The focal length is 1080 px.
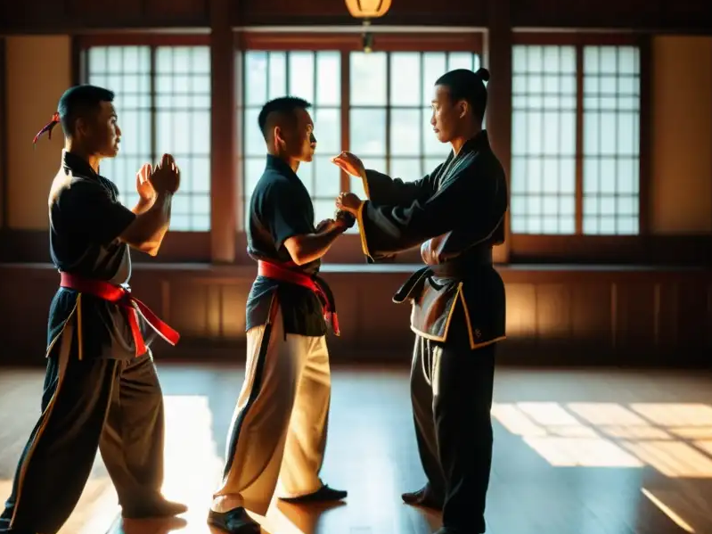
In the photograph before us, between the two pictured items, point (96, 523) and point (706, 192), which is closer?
point (96, 523)

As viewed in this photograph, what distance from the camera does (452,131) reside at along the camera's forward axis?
11.2 ft

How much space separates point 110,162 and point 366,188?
12.8ft

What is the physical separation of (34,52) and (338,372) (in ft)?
9.41

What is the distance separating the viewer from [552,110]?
23.2 ft

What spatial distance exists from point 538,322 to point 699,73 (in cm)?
194

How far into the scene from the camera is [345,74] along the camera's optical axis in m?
7.02

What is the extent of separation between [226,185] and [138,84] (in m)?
0.94

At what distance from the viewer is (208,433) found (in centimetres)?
484

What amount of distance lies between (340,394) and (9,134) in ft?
9.55

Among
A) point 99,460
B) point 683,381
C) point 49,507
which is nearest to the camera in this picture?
point 49,507

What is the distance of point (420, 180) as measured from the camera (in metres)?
3.73

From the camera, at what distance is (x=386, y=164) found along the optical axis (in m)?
7.09

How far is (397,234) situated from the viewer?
330 centimetres

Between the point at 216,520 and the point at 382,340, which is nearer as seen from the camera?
the point at 216,520

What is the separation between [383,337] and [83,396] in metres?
3.79

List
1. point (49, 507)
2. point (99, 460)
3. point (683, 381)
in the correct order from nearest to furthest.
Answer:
point (49, 507), point (99, 460), point (683, 381)

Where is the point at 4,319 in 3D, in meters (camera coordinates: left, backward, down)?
(2.22, -6.75, 0.33)

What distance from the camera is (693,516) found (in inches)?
146

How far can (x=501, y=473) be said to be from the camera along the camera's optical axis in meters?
4.26

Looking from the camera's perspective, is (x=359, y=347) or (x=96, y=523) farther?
(x=359, y=347)

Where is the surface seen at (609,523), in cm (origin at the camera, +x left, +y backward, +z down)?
(-85, -362, 86)

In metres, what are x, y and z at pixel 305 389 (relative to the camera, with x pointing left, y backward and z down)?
(0.18, -3.73, 0.42)
